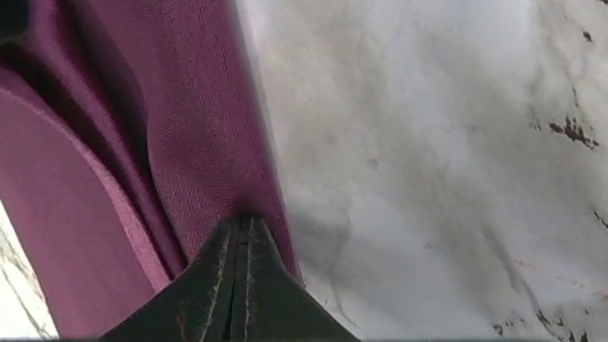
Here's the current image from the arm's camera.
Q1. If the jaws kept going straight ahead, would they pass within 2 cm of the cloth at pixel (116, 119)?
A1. No

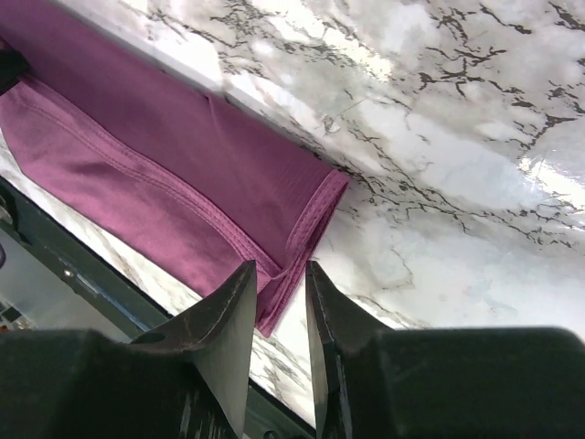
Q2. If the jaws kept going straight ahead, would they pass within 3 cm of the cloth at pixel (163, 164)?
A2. No

